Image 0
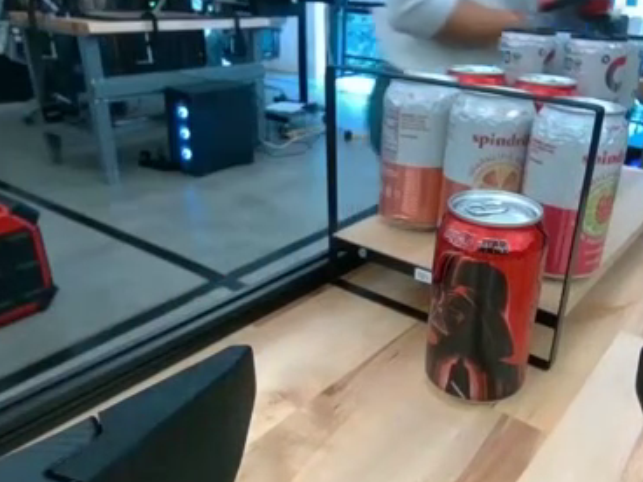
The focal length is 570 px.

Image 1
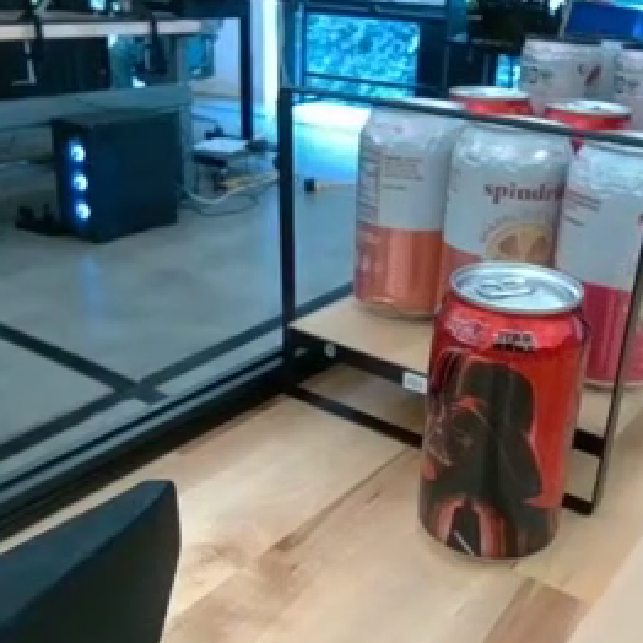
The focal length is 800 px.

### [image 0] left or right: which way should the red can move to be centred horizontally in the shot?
left

